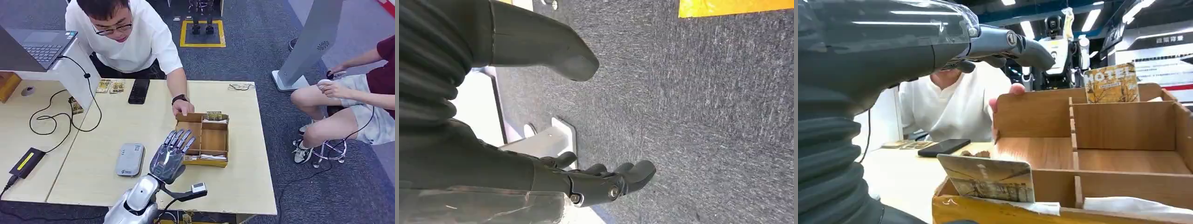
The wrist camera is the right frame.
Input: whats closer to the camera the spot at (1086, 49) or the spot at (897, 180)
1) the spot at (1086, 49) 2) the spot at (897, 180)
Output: 2
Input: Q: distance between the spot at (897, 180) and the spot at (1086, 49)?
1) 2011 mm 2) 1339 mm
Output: 1
